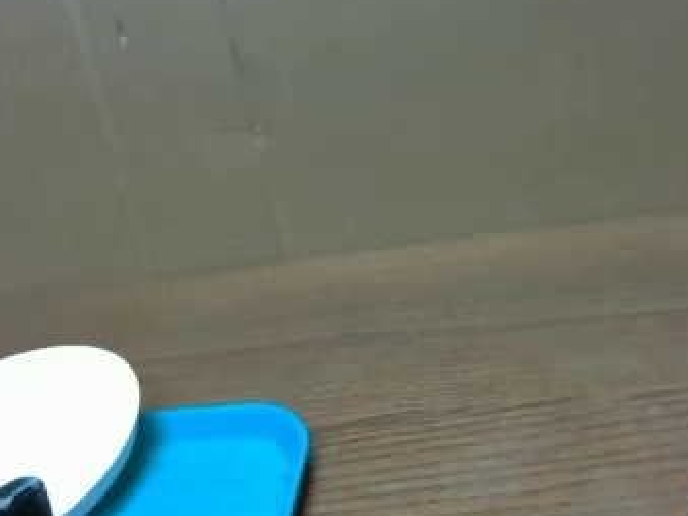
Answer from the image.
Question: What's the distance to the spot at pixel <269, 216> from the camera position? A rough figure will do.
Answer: Roughly 25 inches

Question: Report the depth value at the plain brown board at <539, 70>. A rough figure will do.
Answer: Roughly 22 inches

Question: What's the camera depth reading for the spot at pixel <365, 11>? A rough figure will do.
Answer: Roughly 22 inches

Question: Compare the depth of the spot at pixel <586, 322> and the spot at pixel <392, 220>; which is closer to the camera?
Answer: The spot at pixel <586, 322>

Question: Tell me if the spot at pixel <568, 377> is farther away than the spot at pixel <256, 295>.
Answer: No

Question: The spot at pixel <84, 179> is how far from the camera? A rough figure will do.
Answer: Roughly 26 inches

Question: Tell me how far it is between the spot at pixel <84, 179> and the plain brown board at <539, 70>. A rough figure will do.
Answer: Roughly 17 inches

